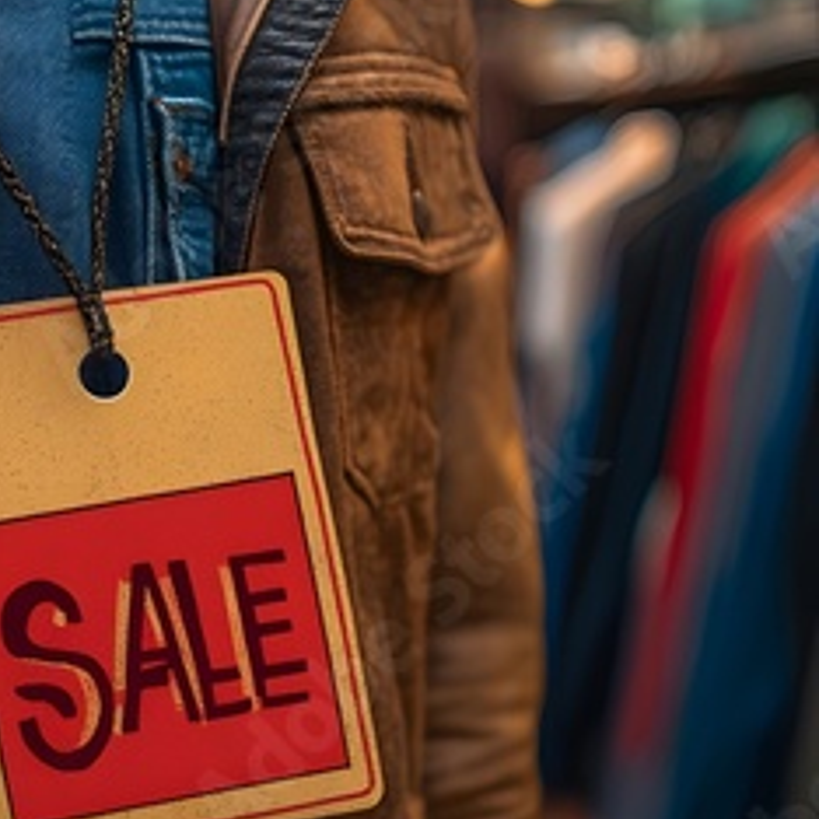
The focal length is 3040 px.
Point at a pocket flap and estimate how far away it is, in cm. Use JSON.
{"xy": [397, 162], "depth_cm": 107.8}
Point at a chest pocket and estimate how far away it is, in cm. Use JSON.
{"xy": [393, 246], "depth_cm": 106.9}
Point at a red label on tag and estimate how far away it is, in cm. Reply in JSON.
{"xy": [152, 649], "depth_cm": 99.1}
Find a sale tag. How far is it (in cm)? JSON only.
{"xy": [127, 575], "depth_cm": 98.4}
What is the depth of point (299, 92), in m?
1.036
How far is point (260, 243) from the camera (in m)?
1.038
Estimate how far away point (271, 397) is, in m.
1.005
